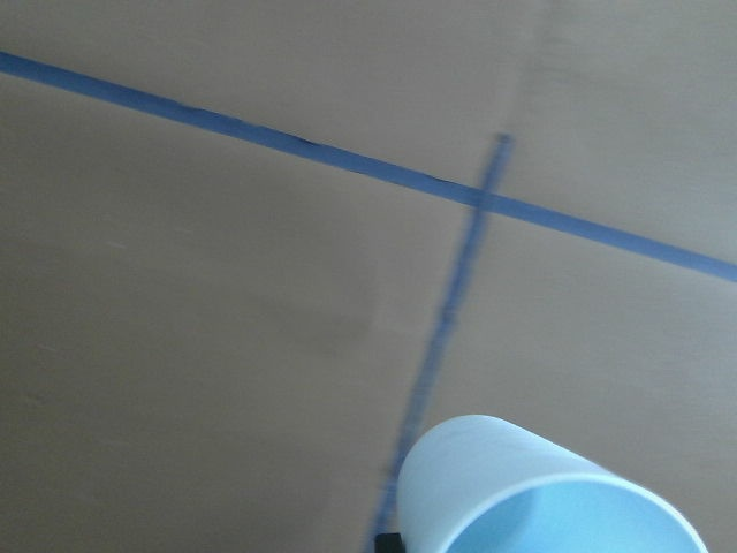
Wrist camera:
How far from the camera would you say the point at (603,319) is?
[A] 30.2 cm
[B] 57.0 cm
A

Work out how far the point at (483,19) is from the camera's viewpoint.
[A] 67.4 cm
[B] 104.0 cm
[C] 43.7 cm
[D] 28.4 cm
D

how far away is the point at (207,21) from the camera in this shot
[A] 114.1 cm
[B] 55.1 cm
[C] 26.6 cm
C

